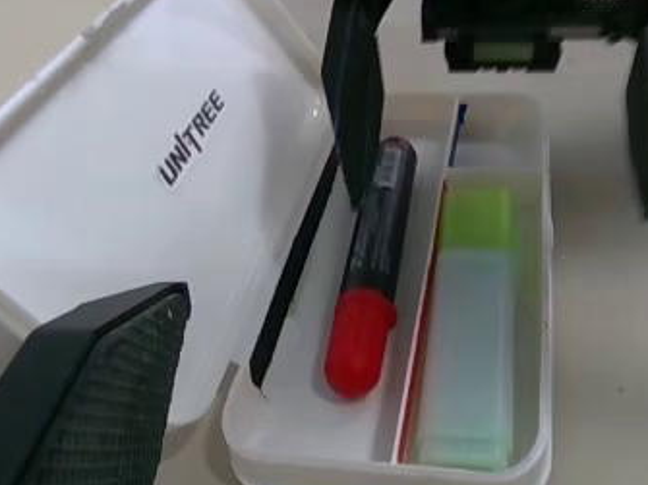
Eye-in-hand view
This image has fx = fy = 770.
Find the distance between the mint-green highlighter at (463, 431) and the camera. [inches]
7.7 inches from the camera.
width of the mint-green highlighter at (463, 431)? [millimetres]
Just about 24 millimetres.
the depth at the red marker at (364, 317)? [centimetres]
Depth: 22.2 centimetres.
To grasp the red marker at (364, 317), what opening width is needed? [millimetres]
Looks like 16 millimetres.
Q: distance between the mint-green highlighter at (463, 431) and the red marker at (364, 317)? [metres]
Around 0.046 metres.
